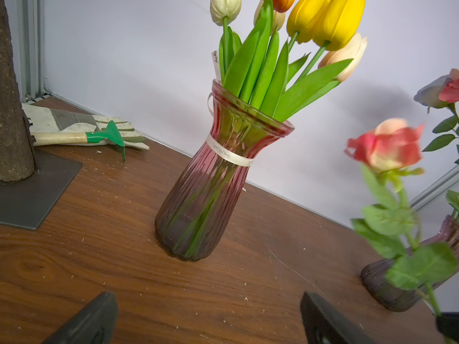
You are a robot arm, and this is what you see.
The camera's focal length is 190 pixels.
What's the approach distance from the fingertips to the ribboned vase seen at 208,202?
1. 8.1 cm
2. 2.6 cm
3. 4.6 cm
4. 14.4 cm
4. 14.4 cm
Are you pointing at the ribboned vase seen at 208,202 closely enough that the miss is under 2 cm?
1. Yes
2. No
2. No
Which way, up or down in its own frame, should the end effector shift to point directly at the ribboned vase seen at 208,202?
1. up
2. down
2. down
